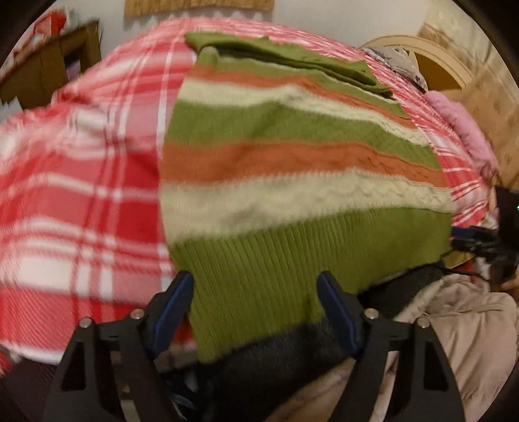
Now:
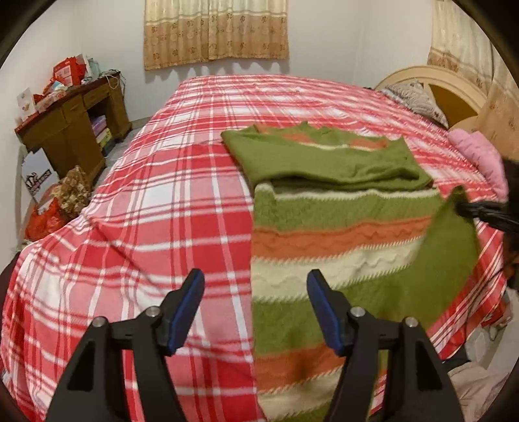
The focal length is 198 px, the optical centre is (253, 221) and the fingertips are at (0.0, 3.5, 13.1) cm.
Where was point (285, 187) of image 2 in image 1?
[229, 54]
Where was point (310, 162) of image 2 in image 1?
[259, 43]
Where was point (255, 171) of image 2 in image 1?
[204, 42]
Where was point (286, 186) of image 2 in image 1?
[230, 54]
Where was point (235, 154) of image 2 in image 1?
[193, 42]
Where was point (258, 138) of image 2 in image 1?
[214, 34]
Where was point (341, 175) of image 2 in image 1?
[287, 53]
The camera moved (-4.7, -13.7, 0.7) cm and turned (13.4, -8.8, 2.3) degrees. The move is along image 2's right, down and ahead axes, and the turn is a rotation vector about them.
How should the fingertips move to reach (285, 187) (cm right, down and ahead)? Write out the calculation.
Same point in image 1: (229, 54)
Lens distortion: too large to triangulate
Depth by eye ≈ 24.8 cm
Right of the camera = (x - centre x) · depth / focal length = (285 - 253) · 24.8 / 198 = 4.0 cm
Down from the camera = (y - centre y) · depth / focal length = (187 - 221) · 24.8 / 198 = -4.3 cm
From the fingertips = (right, down, depth) - fingertips = (4.0, -4.3, 24.8) - (0.0, 3.5, 13.1) = (4.0, -7.8, 11.7) cm
Would closing now pinch that exact spot? no
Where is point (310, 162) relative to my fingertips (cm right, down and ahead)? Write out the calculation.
Same point in image 1: (259, 43)
Lens distortion: too large to triangulate
Depth by eye ≈ 26.7 cm
Right of the camera ≈ 8.2 cm
Down from the camera ≈ -8.5 cm
From the fingertips = (right, down, depth) - fingertips = (8.2, -8.5, 26.7) - (0.0, 3.5, 13.1) = (8.2, -12.0, 13.6) cm
Would closing now pinch that exact spot? no
